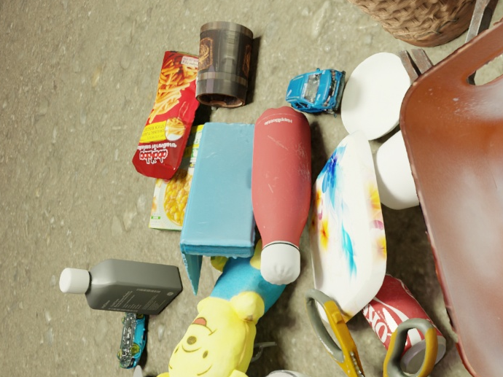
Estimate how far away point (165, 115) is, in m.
1.053
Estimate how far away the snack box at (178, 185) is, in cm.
107.7
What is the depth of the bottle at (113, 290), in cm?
102.1
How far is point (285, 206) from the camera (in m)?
0.765
